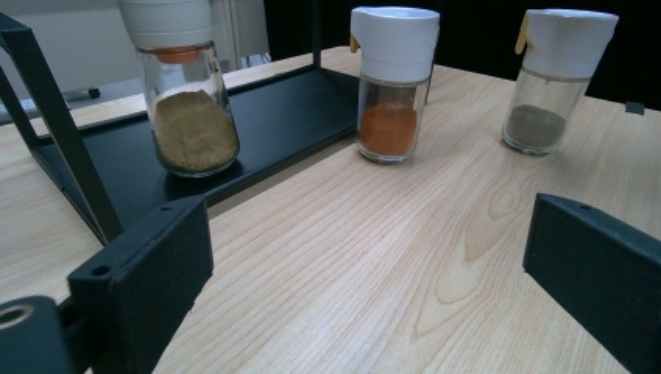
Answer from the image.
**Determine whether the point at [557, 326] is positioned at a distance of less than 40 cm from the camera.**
Yep

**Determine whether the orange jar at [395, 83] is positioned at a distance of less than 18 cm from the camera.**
Nope

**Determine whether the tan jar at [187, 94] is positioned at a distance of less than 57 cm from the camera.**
Yep

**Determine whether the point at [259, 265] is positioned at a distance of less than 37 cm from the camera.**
Yep

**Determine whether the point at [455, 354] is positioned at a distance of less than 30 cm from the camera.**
Yep

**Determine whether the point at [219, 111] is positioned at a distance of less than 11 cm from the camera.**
Nope

